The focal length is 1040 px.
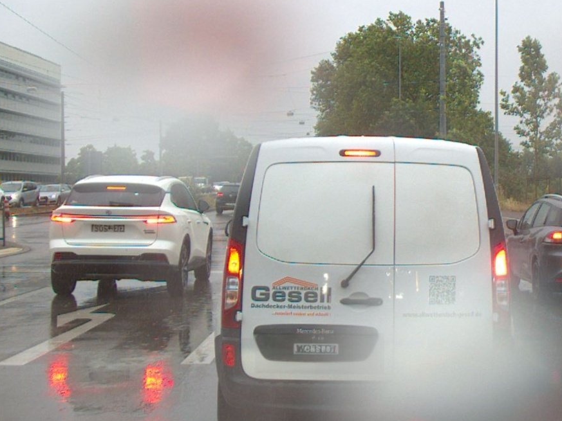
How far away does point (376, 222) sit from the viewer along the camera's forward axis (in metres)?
5.75

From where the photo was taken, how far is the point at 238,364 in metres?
5.81

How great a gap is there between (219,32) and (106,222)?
8.93m

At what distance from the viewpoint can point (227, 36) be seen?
19.0ft

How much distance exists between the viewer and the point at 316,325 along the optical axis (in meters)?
5.74

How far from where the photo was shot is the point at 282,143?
5876mm

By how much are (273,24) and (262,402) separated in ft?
6.41

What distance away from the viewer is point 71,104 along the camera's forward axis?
47.9ft

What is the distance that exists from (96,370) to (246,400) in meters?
9.10

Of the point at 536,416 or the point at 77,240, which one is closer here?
the point at 536,416

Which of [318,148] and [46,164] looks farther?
[46,164]

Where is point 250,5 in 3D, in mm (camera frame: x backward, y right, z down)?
(-5741, -165, -1076)

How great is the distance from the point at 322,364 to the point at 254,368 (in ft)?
1.22

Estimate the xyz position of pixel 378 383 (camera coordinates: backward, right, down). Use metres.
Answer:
(-5.70, 0.53, 0.91)

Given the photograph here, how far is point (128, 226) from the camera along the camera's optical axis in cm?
1441

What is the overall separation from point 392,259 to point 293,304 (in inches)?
23.5

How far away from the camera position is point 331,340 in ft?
18.8

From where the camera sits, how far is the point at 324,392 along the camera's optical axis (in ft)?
18.6

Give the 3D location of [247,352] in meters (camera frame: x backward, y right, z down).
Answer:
(-5.81, -0.18, 0.75)

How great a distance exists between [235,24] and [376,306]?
1671 millimetres
